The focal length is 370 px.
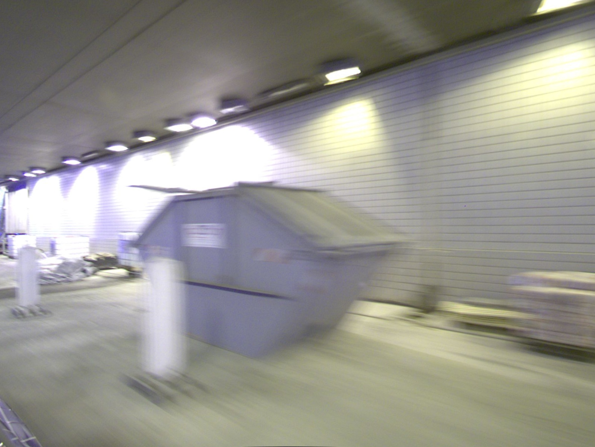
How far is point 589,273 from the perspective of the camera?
4.47 m

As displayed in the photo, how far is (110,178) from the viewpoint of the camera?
48.7 feet

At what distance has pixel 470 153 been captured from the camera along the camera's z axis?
607 centimetres

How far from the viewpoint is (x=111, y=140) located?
1259 cm

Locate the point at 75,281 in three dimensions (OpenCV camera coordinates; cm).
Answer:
(-640, 161, 1062)

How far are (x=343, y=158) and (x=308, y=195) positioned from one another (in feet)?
10.1

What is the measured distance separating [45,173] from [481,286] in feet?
66.8

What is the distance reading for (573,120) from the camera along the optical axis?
521cm

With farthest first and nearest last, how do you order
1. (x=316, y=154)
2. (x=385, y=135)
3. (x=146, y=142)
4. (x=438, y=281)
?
(x=146, y=142), (x=316, y=154), (x=385, y=135), (x=438, y=281)

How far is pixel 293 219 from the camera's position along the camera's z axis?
12.1ft

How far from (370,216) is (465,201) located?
2235mm

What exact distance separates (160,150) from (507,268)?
427 inches

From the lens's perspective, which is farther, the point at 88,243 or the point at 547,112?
the point at 88,243

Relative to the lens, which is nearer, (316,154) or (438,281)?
(438,281)

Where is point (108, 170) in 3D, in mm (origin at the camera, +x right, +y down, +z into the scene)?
(-7684, -2098, 14975)

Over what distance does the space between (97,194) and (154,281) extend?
7.23m

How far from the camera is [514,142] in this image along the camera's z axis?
18.5 feet

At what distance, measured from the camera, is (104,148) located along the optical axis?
13.9 m

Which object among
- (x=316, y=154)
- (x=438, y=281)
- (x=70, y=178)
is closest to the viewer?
(x=438, y=281)

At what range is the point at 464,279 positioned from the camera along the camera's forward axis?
6.05 metres

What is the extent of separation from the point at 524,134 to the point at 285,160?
4.86 m

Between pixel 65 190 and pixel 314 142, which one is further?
pixel 65 190

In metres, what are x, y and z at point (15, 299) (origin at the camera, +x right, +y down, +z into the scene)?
(-6.14, 1.61, 7.98)
